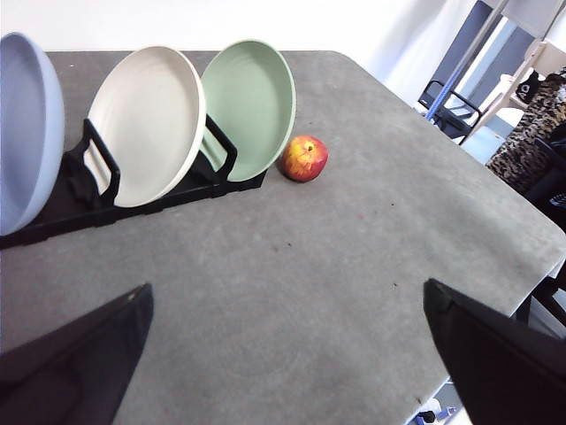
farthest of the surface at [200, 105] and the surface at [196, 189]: surface at [196, 189]
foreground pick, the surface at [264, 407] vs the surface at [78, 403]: surface at [78, 403]
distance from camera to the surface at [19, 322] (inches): 15.0
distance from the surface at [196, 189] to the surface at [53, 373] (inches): 19.0
